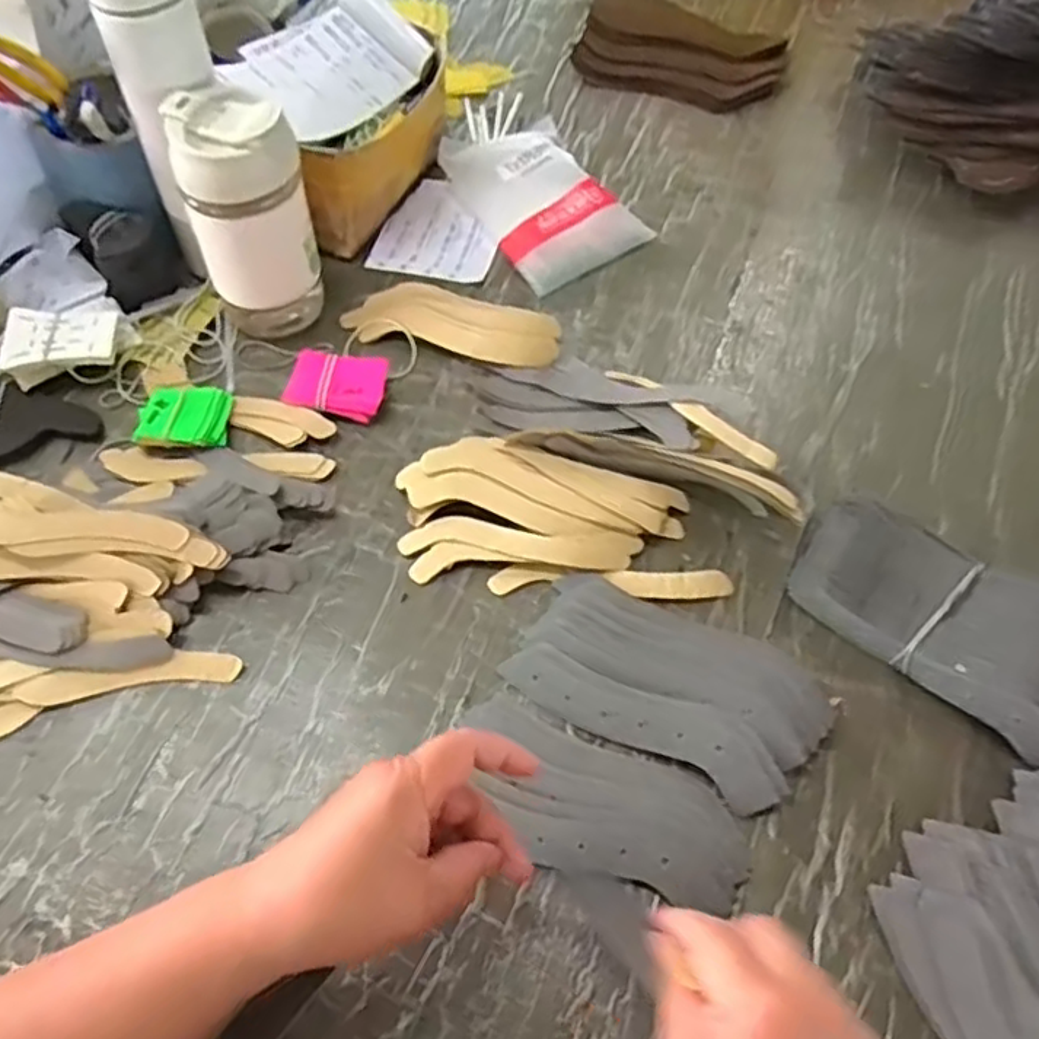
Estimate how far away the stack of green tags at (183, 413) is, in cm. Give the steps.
Endpoints: (137, 416), (230, 418)
Physical size ≈ 6.8 cm
Size in pixels = √((230 − 137)² + (418 − 416)²) = 93 px
Focal length ≈ 810 px
Depth = focal length × physical size ÷ size in pixels = 810 × 6.8 ÷ 93 = 59.2 cm
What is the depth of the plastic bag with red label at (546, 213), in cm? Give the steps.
Endpoints: (442, 139), (563, 286)
Physical size ≈ 15.7 cm
Size in pixels = √((563 − 442)² + (286 − 139)²) = 190 px
Depth = focal length × physical size ÷ size in pixels = 810 × 15.7 ÷ 190 = 66.9 cm
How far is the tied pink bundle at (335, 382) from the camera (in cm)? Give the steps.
Endpoints: (290, 372), (385, 394)
Physical size ≈ 7.1 cm
Size in pixels = √((385 − 290)² + (394 − 372)²) = 98 px
Depth = focal length × physical size ÷ size in pixels = 810 × 7.1 ÷ 98 = 58.7 cm
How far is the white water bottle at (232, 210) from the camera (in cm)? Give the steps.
Endpoints: (216, 81), (283, 338)
Physical size ≈ 19.1 cm
Size in pixels = √((283 − 216)² + (338 − 81)²) = 266 px
Depth = focal length × physical size ÷ size in pixels = 810 × 19.1 ÷ 266 = 58.2 cm
